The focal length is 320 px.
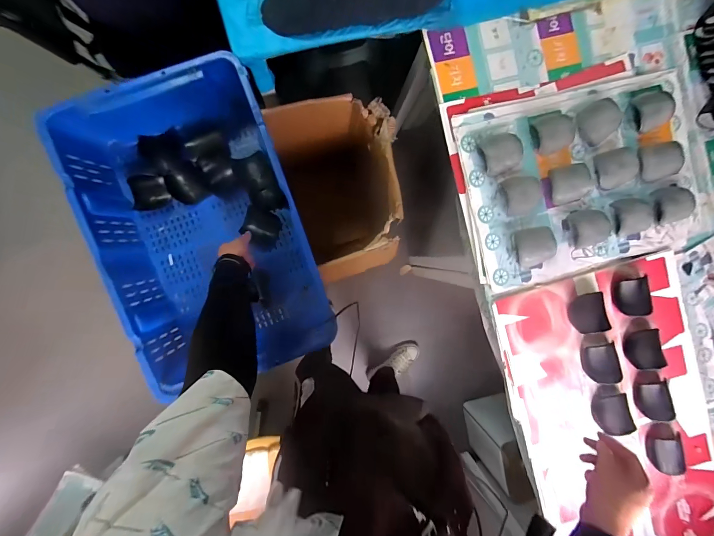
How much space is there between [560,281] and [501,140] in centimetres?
36.5

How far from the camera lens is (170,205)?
834 mm

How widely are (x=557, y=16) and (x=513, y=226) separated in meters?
0.515

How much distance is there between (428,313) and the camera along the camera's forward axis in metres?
1.629

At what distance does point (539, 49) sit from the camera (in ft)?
2.485

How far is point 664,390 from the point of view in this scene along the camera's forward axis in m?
0.813

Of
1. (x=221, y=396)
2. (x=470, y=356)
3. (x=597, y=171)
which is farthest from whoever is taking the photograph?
(x=470, y=356)

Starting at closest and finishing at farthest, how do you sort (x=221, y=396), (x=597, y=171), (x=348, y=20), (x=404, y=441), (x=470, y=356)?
(x=221, y=396) < (x=404, y=441) < (x=348, y=20) < (x=597, y=171) < (x=470, y=356)

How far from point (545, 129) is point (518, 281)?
1.162ft

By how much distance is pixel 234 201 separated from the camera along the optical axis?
837mm

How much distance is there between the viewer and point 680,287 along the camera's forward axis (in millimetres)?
797

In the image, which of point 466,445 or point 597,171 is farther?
point 466,445

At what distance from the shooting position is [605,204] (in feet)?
2.537

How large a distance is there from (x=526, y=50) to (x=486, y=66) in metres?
0.102

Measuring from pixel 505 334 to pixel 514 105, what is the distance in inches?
21.14

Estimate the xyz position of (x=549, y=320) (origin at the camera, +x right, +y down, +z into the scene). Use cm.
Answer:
(45.4, 12.5, 75.7)

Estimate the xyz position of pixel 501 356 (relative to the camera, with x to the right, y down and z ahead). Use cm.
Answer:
(34.7, 21.3, 77.0)

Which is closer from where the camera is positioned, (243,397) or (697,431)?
(243,397)

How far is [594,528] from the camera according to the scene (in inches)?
17.58

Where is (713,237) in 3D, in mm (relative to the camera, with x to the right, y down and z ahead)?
(910, -79, 818)

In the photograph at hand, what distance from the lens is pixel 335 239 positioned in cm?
135.8

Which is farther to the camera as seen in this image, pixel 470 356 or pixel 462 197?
pixel 470 356

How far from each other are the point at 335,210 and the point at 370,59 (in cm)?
65.8
